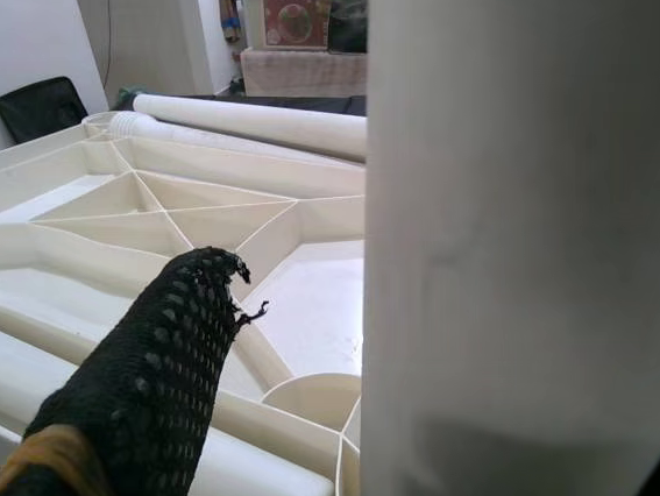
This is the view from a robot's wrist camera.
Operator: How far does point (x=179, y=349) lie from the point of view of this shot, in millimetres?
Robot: around 71 mm
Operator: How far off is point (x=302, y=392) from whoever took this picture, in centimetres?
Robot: around 20.5 cm
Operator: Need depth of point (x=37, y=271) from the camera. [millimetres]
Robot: around 321 mm
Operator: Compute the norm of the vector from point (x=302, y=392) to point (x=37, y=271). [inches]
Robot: around 8.8 in
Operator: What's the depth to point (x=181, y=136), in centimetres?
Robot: around 46.3 cm
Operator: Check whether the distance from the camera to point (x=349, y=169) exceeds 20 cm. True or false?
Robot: true
